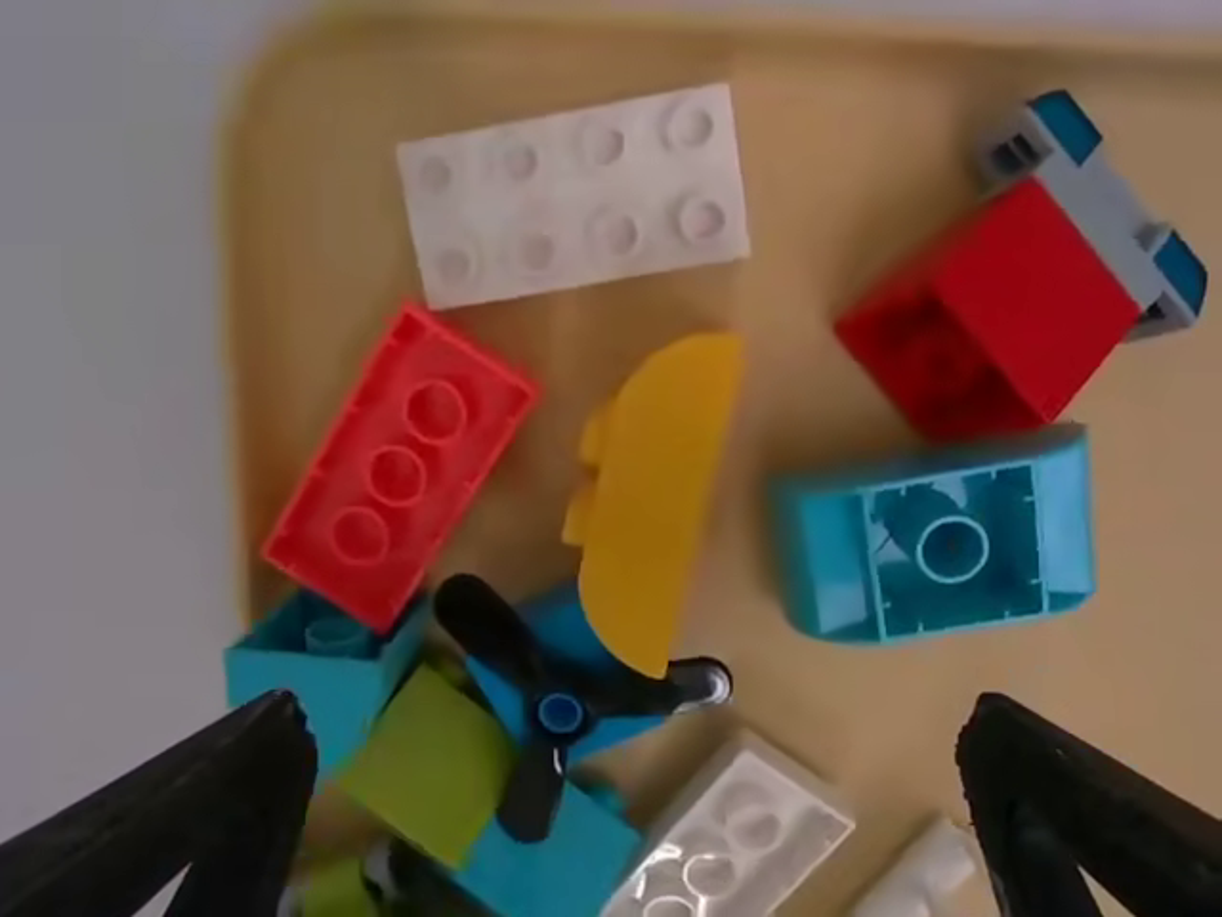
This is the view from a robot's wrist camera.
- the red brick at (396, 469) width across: 3cm
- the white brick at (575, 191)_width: 3cm
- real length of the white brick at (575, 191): 7cm
